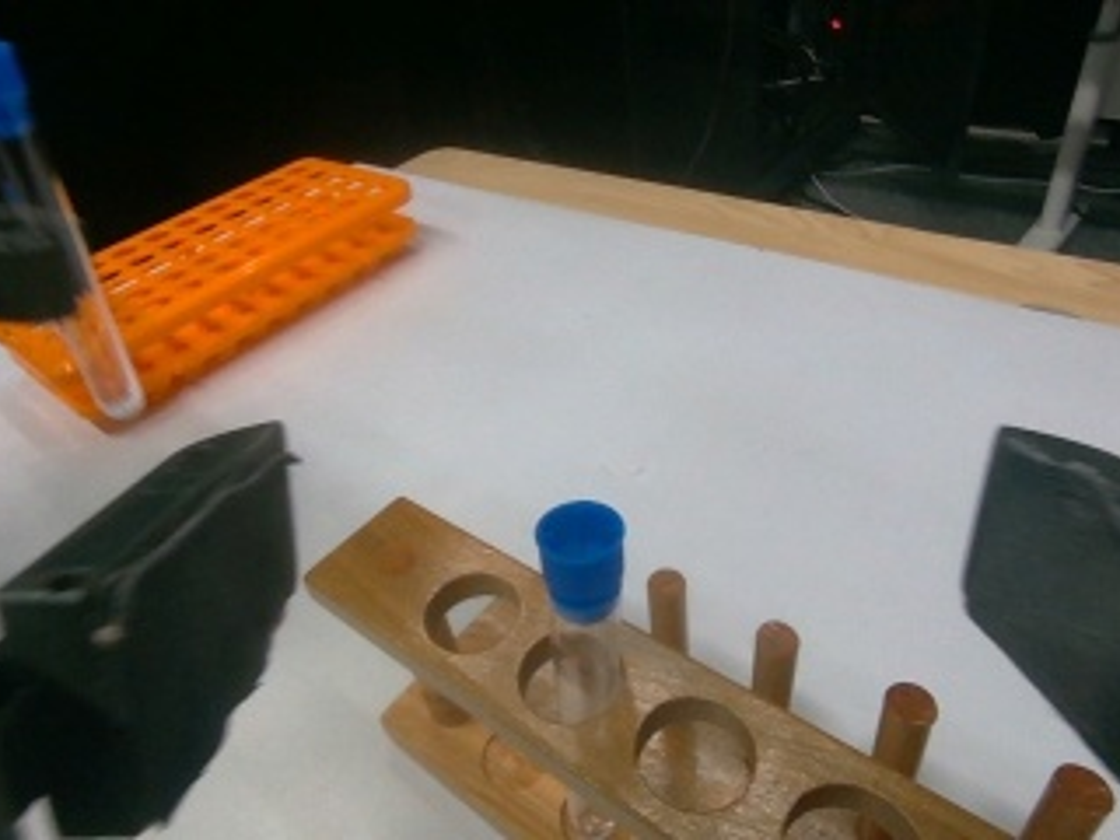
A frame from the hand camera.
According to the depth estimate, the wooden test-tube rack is 6.4 inches from the camera.
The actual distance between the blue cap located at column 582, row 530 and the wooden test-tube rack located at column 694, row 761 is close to 2.5 inches.
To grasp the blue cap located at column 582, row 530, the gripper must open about 0.5 inches.
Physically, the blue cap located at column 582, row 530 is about 0.9 inches in length.
